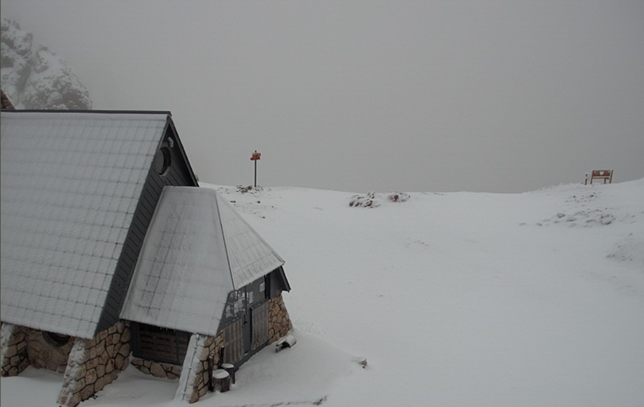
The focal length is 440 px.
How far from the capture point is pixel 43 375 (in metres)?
10.8

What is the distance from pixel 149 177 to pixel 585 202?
2855cm

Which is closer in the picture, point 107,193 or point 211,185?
point 107,193

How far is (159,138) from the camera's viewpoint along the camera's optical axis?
36.7ft

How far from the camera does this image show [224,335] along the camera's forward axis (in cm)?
1109

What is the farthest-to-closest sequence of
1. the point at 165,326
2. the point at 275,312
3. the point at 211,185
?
the point at 211,185
the point at 275,312
the point at 165,326

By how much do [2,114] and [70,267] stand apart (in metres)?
6.14

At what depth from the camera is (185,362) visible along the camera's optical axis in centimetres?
1010

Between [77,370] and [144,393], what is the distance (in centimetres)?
156

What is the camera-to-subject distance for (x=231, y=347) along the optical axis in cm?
1150

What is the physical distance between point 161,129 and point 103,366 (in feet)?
19.1

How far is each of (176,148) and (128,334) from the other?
4925mm

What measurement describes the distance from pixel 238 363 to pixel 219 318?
8.25 feet

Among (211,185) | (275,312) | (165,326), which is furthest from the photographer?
(211,185)

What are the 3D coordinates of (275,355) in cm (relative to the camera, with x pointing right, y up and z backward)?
(-134, -432, -1266)

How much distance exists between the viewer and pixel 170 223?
11422 millimetres

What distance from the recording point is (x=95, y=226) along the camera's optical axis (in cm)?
1059

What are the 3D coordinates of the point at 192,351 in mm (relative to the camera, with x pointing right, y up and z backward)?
(-2937, -3351, -10070)

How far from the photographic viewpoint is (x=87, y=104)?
43.5 metres

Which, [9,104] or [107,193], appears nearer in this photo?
[107,193]

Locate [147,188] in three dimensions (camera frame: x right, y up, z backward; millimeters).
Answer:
(-4389, 384, -11164)

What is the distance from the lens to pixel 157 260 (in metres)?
11.0

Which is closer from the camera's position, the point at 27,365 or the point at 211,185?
the point at 27,365
